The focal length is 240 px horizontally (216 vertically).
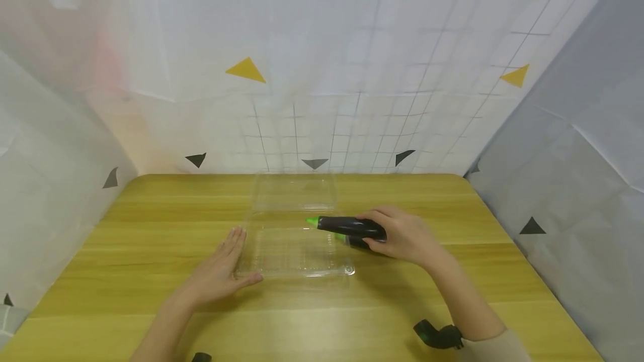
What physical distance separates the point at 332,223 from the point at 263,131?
1.034 feet

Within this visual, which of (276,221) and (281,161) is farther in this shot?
(281,161)

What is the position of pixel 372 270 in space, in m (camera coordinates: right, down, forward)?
(0.124, 0.209, 0.513)

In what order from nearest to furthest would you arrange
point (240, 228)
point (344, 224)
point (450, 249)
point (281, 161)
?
point (344, 224) → point (240, 228) → point (450, 249) → point (281, 161)

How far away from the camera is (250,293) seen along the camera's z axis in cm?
46.6

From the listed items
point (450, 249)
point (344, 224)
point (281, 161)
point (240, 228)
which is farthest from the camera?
point (281, 161)

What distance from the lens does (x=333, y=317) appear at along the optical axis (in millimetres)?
441

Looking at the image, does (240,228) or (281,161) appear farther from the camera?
(281,161)

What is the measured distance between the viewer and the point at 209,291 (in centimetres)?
38.1

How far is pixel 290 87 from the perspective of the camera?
0.498 m

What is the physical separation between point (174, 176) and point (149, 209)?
14.7 centimetres

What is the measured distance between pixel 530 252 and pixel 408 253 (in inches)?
16.14

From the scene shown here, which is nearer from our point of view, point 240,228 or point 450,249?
point 240,228

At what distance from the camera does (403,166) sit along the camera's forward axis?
73.7 centimetres

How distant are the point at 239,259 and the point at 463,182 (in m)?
0.699

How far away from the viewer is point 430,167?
73.6 centimetres

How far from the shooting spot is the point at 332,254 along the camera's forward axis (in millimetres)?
530

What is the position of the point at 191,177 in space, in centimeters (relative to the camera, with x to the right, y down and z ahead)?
(-37.3, -1.6, 71.6)

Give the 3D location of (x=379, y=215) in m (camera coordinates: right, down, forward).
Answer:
(0.106, 0.061, 0.398)

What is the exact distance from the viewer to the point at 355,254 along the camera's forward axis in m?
0.534

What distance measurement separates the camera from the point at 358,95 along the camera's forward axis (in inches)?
20.79

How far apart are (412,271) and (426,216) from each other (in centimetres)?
20.1

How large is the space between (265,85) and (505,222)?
2.317ft
